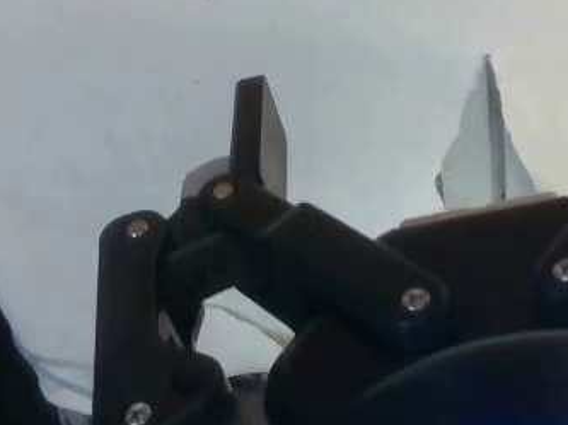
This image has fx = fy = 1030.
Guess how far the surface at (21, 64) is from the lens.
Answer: About 62.5 cm
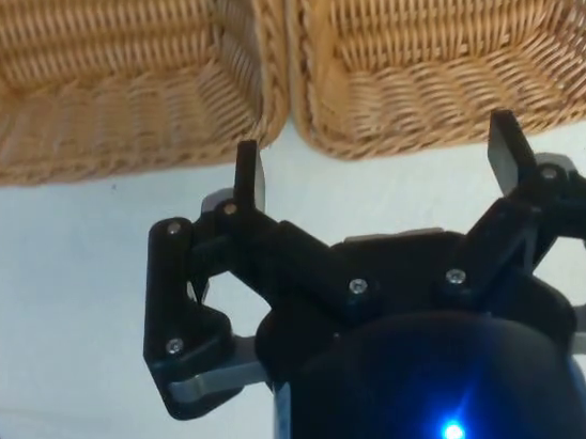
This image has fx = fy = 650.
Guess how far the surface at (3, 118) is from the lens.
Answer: About 38.1 cm
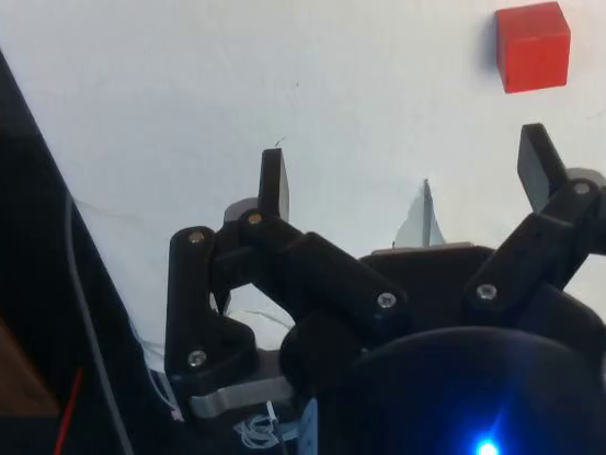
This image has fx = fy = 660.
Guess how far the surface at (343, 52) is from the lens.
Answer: About 58.4 cm
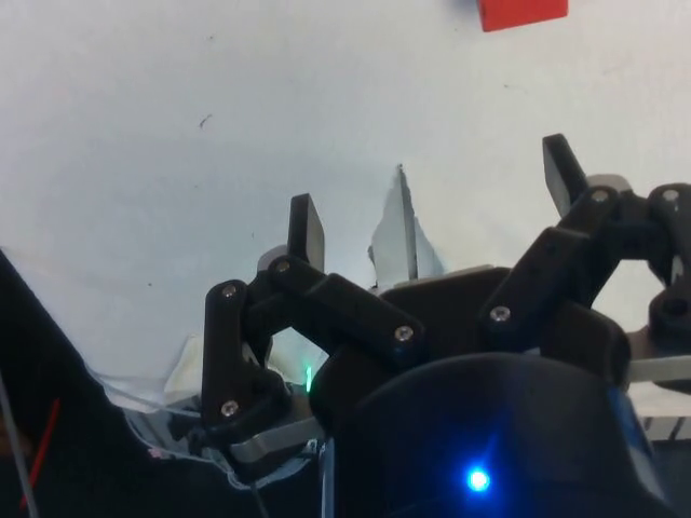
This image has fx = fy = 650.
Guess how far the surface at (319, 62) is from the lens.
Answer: About 46.1 cm
